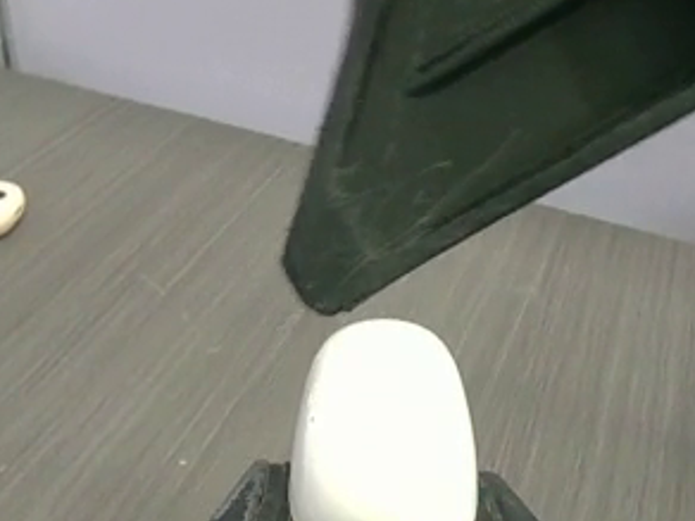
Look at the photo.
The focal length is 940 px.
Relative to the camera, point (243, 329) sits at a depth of 23.3 inches.
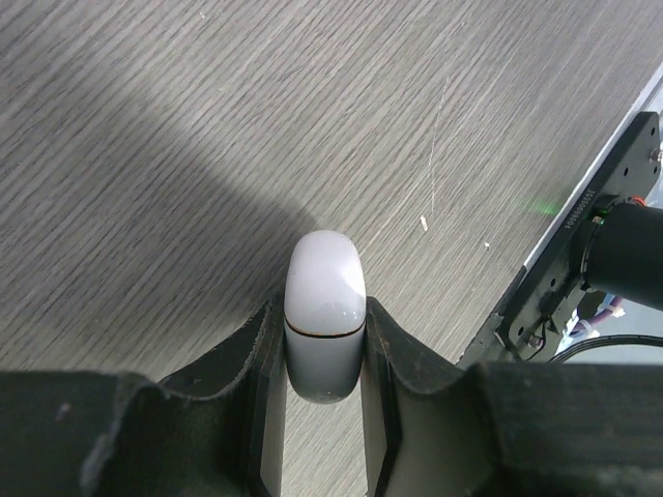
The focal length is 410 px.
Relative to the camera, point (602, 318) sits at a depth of 13.7 inches.
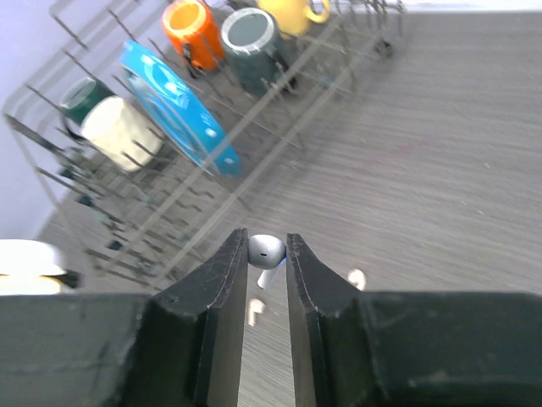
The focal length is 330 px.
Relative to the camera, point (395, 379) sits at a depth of 1.2 inches.
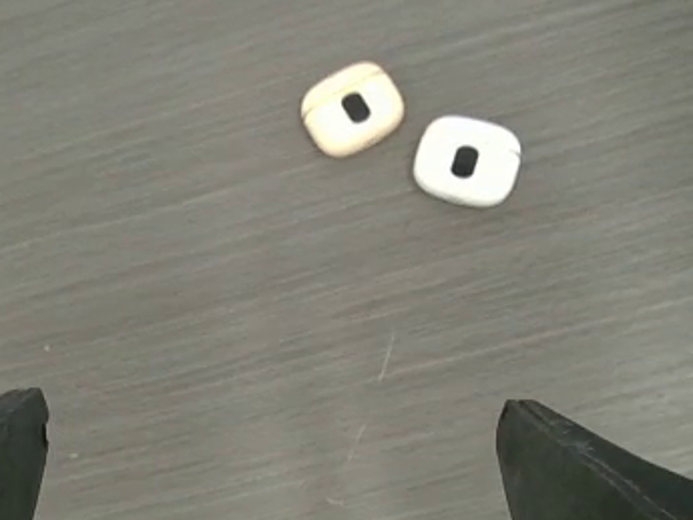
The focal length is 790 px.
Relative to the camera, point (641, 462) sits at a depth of 4.2 inches.
